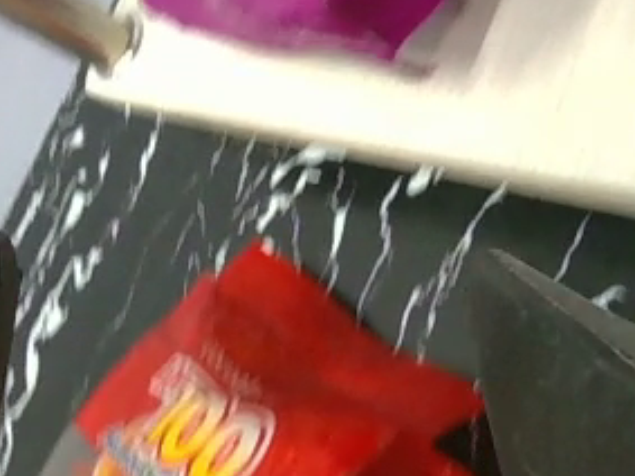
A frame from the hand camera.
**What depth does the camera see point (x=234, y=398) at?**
0.267 m

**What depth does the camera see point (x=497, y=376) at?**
0.138 m

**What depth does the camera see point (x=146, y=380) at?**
0.301 m

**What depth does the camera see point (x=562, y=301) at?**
0.117 m

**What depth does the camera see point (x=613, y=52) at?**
0.206 m

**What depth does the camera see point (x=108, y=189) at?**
0.456 m

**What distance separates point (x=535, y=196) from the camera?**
0.286 m

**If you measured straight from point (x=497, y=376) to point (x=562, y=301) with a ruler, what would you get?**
0.024 m

